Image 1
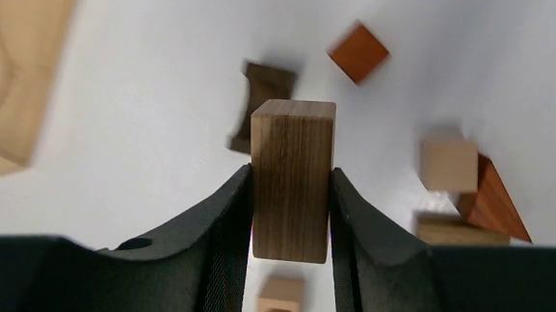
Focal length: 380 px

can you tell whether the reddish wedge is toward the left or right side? Right
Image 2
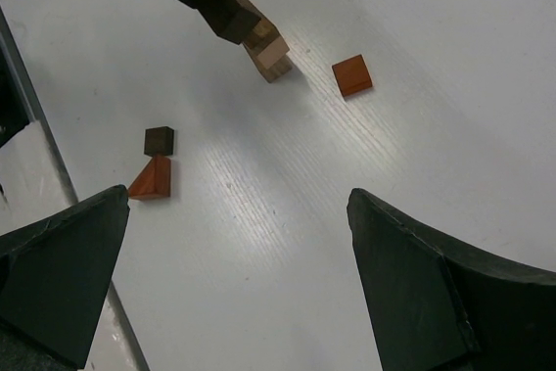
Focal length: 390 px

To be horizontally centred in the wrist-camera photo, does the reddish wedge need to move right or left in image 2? Right
